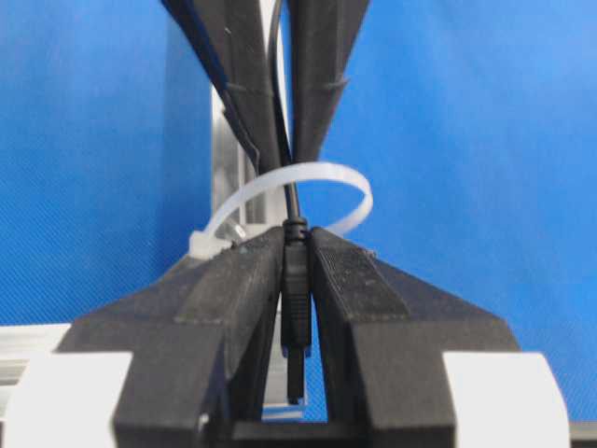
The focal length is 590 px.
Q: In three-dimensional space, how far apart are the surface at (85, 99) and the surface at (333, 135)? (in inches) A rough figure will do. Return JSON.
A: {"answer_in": 4}
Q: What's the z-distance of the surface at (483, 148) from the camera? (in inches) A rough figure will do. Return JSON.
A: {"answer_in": 11}
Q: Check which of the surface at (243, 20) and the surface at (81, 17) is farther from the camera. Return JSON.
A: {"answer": "surface at (81, 17)"}
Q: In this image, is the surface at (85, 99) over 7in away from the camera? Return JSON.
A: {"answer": true}
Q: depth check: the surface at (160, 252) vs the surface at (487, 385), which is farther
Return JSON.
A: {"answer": "surface at (160, 252)"}
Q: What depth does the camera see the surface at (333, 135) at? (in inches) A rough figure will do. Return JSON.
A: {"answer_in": 11}
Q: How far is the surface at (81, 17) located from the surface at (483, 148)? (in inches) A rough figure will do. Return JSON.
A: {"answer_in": 8}
